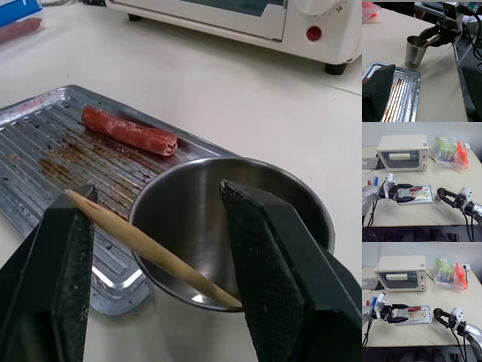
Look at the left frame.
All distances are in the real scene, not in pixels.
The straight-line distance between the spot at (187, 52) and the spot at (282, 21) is 125 millimeters.
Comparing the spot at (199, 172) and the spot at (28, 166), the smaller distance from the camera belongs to the spot at (199, 172).
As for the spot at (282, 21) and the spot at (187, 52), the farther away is the spot at (187, 52).
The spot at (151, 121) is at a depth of 300 millimeters.
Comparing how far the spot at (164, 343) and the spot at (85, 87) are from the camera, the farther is the spot at (85, 87).
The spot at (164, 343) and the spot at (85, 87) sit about 275 millimeters from each other.
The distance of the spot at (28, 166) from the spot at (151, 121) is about 105 millimeters.
